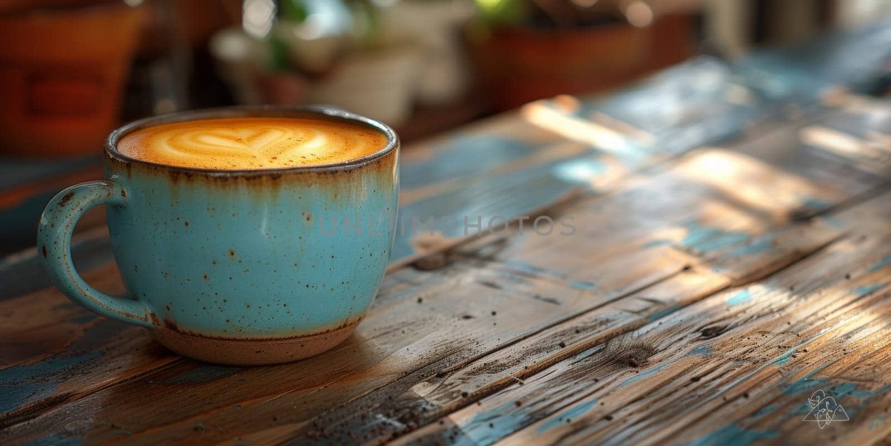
- Let me know the depth of the mug rim at pixel [254, 114].
- Roughly 528 mm from the viewpoint.
- Which is the closer of the two, the terracotta pot at pixel [554, 61] or the coffee foam at pixel [251, 142]?
- The closer one is the coffee foam.
- If you measured from the camera, would the spot at pixel [516, 67] or the turquoise mug at pixel [235, 245] be closer?
- Pretty sure it's the turquoise mug at pixel [235, 245].
- What depth would a depth sensor at the camera report for the white pot at pixel [372, 84]?
- Approximately 1117 mm.
